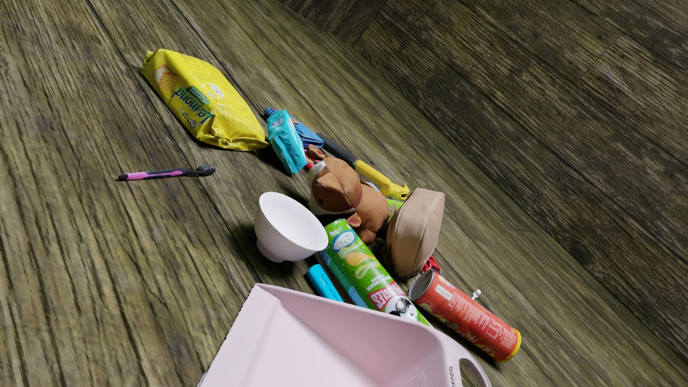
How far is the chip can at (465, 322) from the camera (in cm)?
90.9
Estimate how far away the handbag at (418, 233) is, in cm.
98.2
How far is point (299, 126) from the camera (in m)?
1.149
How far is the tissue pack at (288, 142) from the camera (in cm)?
100.8
